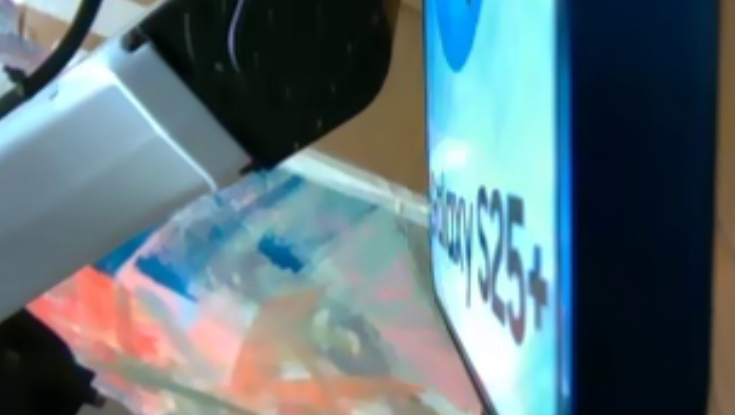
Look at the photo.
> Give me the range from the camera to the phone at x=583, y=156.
4.6 centimeters
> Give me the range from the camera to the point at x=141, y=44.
25.7 centimeters
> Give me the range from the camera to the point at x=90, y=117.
27.1 centimeters
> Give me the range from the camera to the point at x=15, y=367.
38.8 centimeters
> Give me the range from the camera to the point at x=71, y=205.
29.2 centimeters
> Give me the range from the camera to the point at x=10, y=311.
32.6 centimeters
